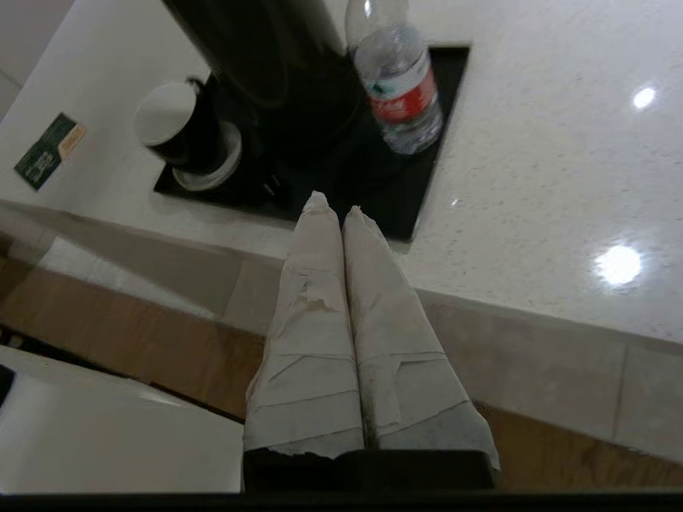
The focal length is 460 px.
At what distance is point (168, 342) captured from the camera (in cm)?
176.5

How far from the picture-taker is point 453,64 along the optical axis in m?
0.522

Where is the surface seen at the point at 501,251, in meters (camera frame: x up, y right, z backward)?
(0.004, 0.147, -0.433)

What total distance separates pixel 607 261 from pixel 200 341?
5.076ft

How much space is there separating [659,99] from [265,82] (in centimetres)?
36.0

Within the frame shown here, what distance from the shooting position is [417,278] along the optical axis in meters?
0.451

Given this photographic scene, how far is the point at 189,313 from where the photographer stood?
177.3 centimetres

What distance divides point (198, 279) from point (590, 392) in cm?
111.6

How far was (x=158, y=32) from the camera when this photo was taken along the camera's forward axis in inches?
30.68

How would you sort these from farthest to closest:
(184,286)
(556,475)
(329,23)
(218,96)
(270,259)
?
1. (184,286)
2. (556,475)
3. (218,96)
4. (270,259)
5. (329,23)

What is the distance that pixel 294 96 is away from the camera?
0.462m

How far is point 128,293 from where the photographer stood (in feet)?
6.337

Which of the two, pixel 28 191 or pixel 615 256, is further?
pixel 28 191

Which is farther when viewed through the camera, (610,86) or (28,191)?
(28,191)

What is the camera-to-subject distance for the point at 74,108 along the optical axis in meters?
0.776

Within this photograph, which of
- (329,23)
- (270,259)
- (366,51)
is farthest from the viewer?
(270,259)

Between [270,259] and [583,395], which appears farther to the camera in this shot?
[583,395]

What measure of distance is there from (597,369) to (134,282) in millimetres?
1706

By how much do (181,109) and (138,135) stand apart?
0.061 m

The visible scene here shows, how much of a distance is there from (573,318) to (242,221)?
1.173 ft

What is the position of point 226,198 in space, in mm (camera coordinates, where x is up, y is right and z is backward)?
(71, -143, -565)

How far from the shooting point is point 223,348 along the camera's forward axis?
5.476 ft

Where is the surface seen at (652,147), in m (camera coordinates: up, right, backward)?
(0.095, 0.270, -0.420)
